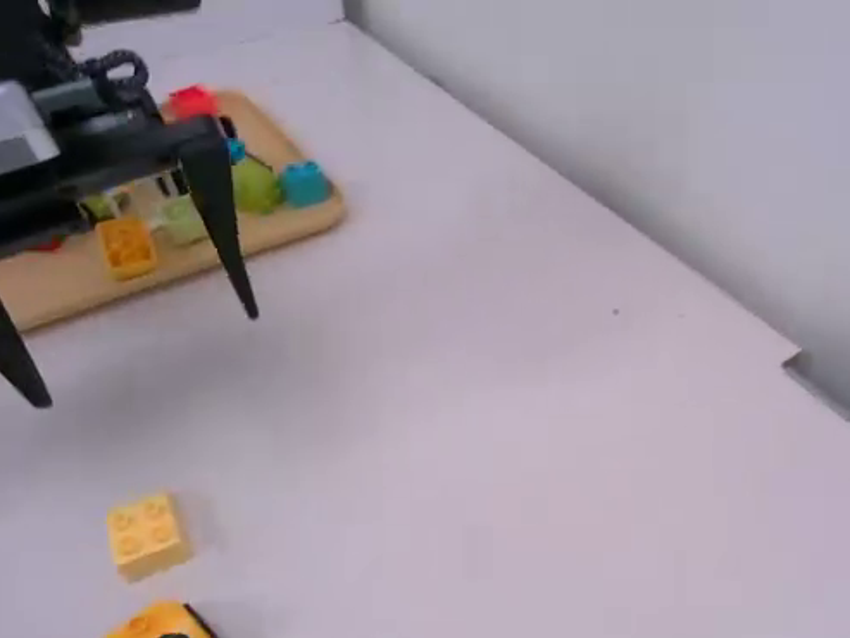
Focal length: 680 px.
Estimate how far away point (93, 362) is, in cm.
44.6
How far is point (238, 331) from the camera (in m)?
0.473
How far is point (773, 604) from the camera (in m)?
0.363
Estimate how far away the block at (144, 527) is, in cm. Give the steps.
Physical size ≈ 4.0 cm
Edge pixels: (135, 500), (158, 570)
Size in pixels = √((158 − 135)² + (570 − 500)²) = 74 px
Depth = focal length × physical size / size in pixels = 680 × 4.0 / 74 = 36.8 cm
